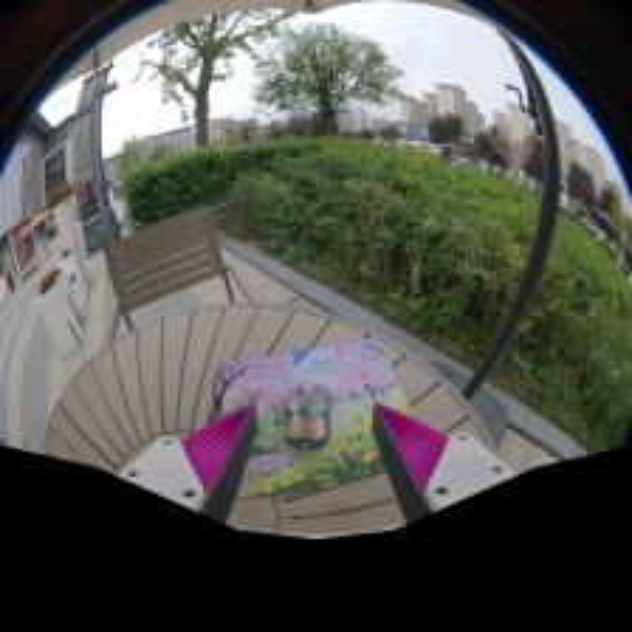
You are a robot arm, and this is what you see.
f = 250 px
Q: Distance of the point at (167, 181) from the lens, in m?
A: 2.37 metres
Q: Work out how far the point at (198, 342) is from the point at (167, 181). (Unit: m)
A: 3.11 metres
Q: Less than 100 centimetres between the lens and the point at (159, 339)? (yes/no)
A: yes
